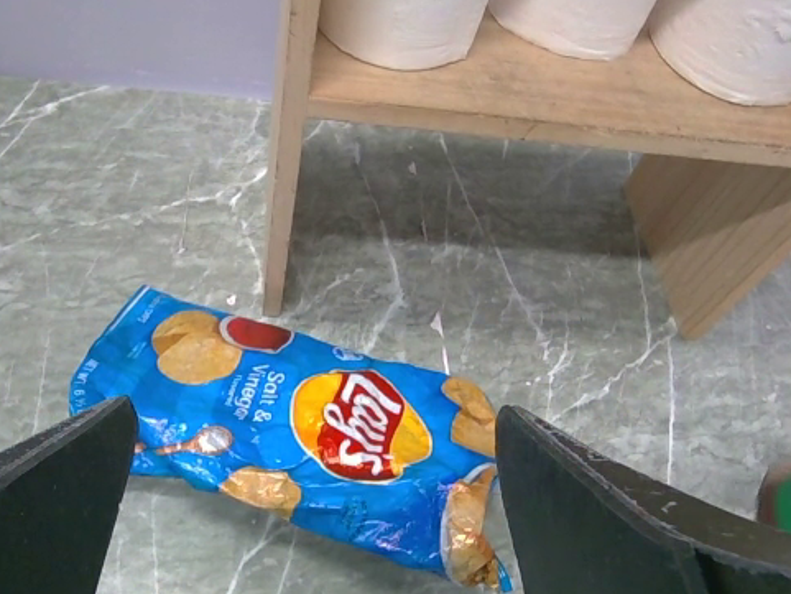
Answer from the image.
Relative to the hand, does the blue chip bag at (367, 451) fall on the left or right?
Right
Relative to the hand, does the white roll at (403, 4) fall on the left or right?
Right
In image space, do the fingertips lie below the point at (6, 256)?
Yes
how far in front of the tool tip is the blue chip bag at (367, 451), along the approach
Approx. 0.122 m
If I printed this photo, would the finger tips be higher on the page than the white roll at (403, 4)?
No
